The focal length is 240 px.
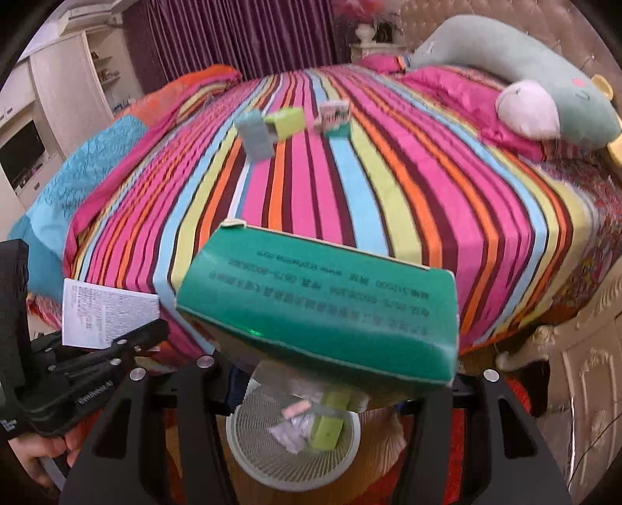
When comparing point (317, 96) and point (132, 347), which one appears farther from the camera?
point (317, 96)

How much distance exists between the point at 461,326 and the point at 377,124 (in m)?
0.404

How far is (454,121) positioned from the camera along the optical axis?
16.07 inches

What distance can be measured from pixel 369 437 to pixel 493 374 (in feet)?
1.934

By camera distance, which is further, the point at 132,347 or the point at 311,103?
the point at 311,103

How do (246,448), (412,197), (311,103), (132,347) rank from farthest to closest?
(311,103) → (246,448) → (412,197) → (132,347)

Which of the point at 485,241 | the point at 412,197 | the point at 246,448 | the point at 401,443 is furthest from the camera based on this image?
the point at 401,443

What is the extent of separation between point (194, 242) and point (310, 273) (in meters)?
0.278

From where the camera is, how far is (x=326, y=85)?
0.731m

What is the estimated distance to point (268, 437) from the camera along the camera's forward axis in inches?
16.90

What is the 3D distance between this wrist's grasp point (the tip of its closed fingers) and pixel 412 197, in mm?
209

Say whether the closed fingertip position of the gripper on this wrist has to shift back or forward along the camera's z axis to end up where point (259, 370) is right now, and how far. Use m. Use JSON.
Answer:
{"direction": "back", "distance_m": 0.056}

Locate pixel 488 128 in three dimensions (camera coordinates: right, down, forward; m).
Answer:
(0.360, -0.263, 0.345)

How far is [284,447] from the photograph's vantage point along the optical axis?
1.434 feet

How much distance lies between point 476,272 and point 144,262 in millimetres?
444

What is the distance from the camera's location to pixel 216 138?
20.10 inches

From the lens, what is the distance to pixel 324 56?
204.0 cm

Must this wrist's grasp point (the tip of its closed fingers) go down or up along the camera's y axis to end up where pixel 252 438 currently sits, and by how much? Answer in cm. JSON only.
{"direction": "down", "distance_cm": 35.0}

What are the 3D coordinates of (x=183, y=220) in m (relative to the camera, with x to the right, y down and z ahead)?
(-0.195, -0.051, 0.313)

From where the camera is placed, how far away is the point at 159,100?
0.634 meters

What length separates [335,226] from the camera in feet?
0.851

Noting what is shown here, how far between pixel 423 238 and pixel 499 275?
132 mm

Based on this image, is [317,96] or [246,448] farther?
[317,96]

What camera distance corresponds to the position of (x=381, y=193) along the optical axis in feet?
0.908

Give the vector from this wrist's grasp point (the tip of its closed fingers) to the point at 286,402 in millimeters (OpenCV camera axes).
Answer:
(-74, 335, 387)

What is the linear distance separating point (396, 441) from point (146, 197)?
0.819 m

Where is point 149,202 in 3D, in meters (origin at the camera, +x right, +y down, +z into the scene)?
(-0.329, -0.105, 0.382)
